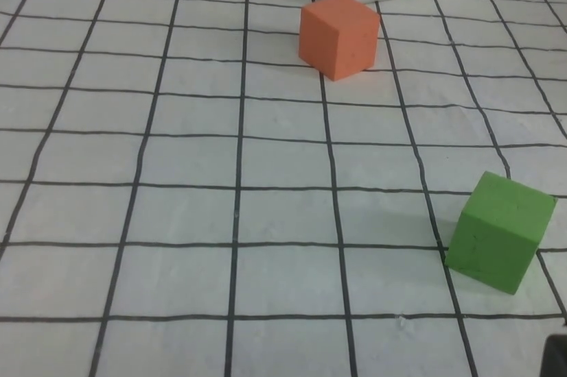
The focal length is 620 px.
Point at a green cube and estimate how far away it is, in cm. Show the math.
Location: (508, 208)
Edge pixels: (477, 279), (520, 183)
Apparent span = sqrt((520 - 477)**2 + (279 - 183)**2) = 105 px
Physical span ~ 4.7 cm
Distance = focal length * physical span / apparent span = 620 * 4.7 / 105 = 27.8 cm
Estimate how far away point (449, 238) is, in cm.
29.7
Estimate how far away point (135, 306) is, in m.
0.248
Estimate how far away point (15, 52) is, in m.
0.369
